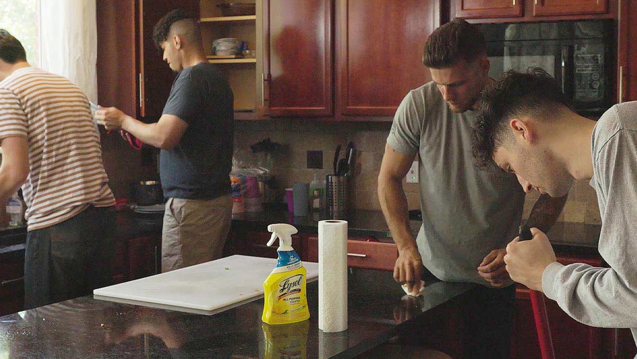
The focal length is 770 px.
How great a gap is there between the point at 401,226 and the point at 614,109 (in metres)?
1.20

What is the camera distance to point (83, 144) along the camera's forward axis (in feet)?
9.34

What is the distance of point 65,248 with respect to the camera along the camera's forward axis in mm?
2810

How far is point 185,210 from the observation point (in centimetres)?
313

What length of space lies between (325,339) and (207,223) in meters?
1.58

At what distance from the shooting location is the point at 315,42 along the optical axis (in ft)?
12.5

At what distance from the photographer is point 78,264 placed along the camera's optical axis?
2845 millimetres

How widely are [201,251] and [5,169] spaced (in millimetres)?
855

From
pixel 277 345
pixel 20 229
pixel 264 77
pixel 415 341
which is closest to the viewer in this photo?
pixel 277 345

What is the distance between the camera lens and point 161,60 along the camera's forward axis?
13.1 ft

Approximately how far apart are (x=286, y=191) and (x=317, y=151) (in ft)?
0.98

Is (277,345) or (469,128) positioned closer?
(277,345)

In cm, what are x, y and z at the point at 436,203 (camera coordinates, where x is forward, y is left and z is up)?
(245, -37, -7)

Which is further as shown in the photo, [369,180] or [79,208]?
[369,180]

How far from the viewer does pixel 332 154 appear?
4223 millimetres

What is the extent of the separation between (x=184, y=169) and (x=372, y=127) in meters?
1.29

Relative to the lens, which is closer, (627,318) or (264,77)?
(627,318)

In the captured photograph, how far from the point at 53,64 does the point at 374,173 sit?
1.71m

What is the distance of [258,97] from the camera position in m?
3.98

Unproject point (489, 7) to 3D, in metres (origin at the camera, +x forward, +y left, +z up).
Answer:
(3.43, -0.76, 0.76)

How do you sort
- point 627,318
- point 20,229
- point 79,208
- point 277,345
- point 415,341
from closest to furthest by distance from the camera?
point 627,318 → point 277,345 → point 415,341 → point 79,208 → point 20,229

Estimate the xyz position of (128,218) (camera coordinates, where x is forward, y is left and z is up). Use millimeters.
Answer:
(3920, 968, -200)

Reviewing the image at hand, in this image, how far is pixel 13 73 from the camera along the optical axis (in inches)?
111
